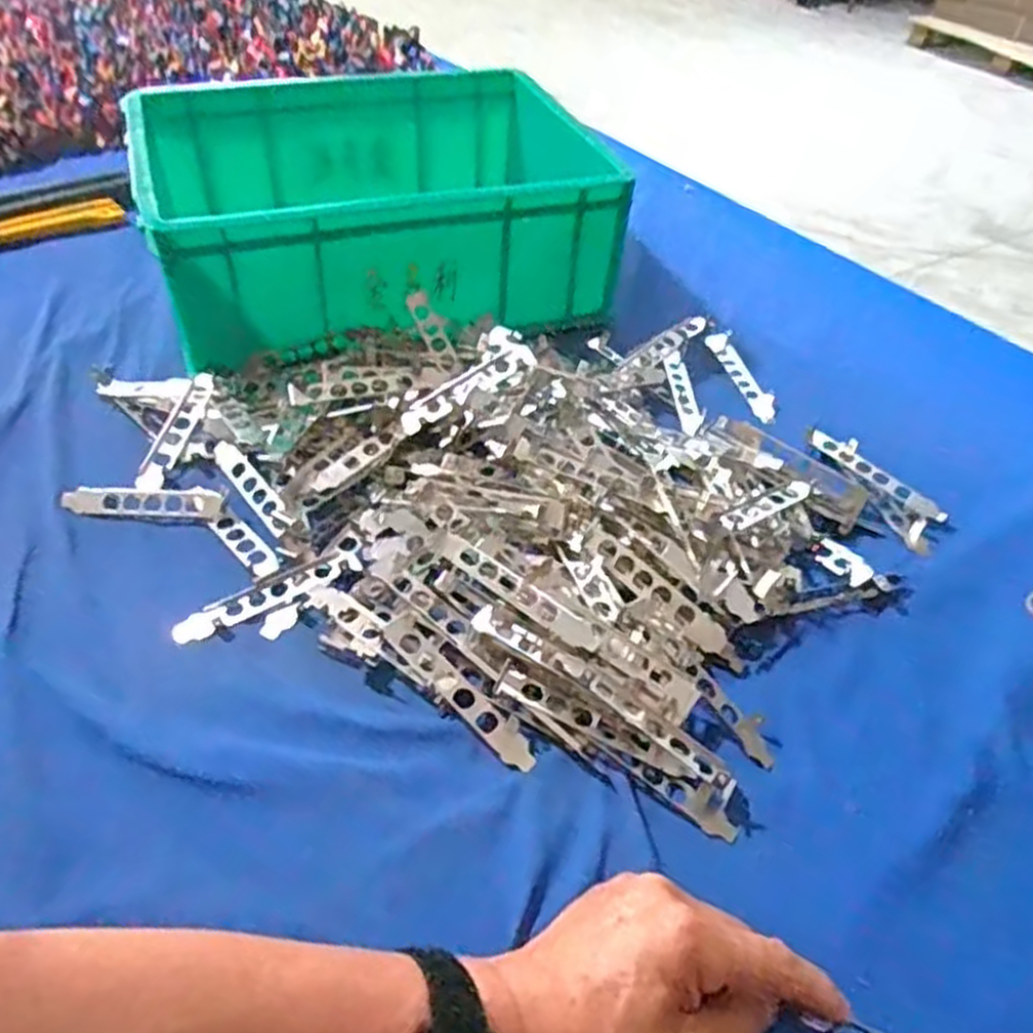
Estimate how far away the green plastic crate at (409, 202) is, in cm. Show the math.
Endpoints: (140, 228), (633, 176)
Actual span ≈ 47.6 cm
Span in the image = √((633 − 140)² + (228 − 176)²) = 496 px
Focal length ≈ 820 px
Depth = focal length × actual span / span in the image = 820 × 47.6 / 496 = 78.7 cm
